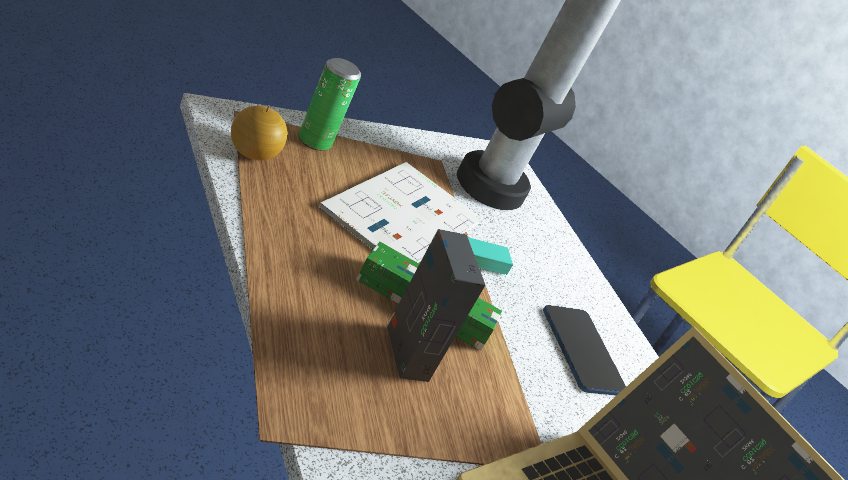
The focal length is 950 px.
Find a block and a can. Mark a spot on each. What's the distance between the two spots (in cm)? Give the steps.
Block: pixel (491, 256), depth ≈ 135.0 cm
Can: pixel (329, 104), depth ≈ 137.4 cm
Offset in the image plane ≈ 31.8 cm
Depth offset = 137.4 - 135.0 = 2.4 cm
Distance = √(offset in the image plane² + depth offset²) = √(31.8² + 2.4²) = 31.9 cm
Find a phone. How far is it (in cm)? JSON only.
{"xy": [584, 350], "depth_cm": 129.4}
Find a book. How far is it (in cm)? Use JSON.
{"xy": [399, 211], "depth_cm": 136.9}
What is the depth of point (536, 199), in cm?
158.5
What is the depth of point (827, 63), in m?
3.27
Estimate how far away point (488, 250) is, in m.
1.36
